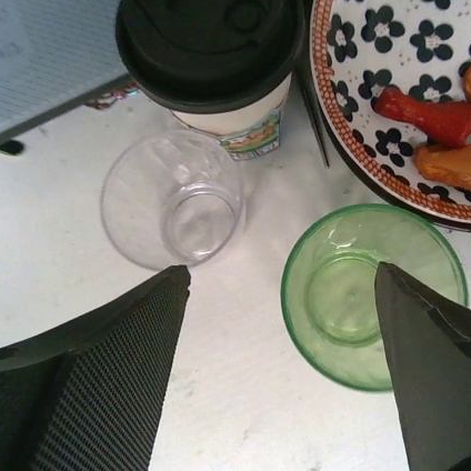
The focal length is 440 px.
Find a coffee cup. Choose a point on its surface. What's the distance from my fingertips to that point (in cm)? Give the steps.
Where the fingertips would meet: at (265, 277), depth ≈ 14.9 cm
Coffee cup: at (210, 24), depth ≈ 18.6 cm
Ahead = object depth - fingertip depth = 18.6 - 14.9 = 3.7 cm
Right of the fingertips ≈ -2.5 cm
Down from the fingertips ≈ -10.4 cm
Distance = sqrt(ahead^2 + right^2 + down^2) = sqrt(3.7^2 + (-2.5)^2 + (-10.4)^2) = 11.3 cm
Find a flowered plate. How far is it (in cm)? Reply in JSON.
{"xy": [403, 21], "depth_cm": 26.9}
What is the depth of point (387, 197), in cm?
24.6
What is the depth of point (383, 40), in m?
0.269
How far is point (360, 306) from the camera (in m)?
0.279
